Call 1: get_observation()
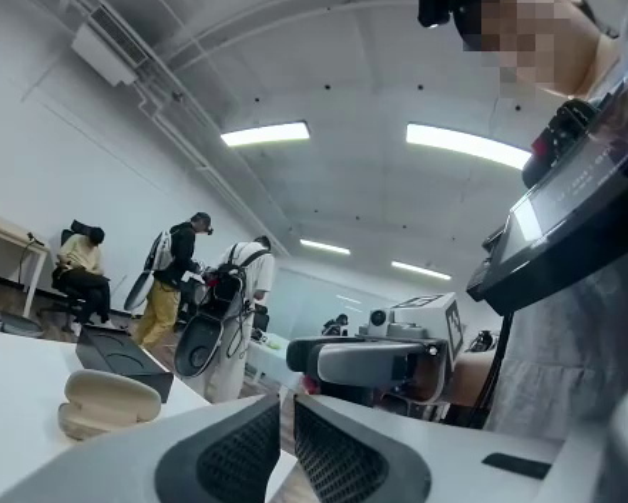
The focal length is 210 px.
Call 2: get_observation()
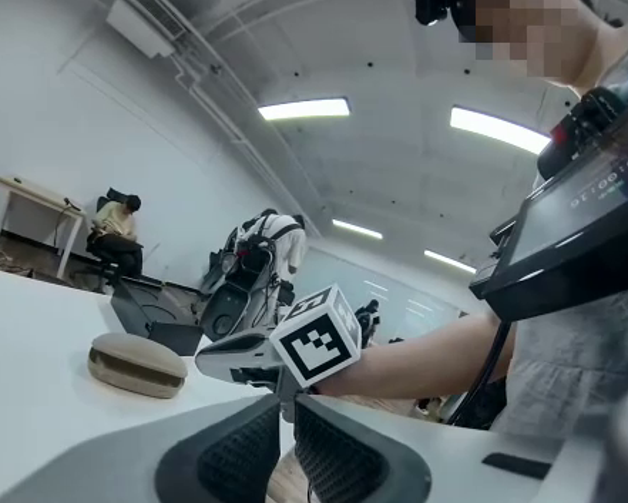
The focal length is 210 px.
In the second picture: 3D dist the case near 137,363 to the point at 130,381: 0.03 m
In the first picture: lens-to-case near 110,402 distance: 0.20 m
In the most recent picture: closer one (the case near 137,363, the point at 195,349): The case near 137,363
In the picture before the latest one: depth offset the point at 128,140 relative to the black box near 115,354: 2.08 m
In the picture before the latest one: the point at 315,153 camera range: 3.51 m
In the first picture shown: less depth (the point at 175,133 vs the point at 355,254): The point at 175,133
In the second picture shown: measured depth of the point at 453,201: 3.65 m
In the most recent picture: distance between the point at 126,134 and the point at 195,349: 3.40 m
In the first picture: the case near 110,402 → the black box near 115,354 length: 0.14 m
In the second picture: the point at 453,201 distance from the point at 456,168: 0.81 m
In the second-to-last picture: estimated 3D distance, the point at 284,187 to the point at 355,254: 2.52 m
